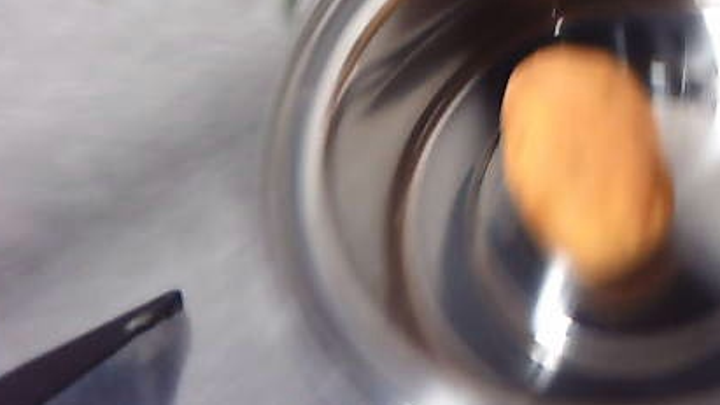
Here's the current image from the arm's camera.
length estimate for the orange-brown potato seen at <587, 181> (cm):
9.3
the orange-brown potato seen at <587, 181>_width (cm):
5.6
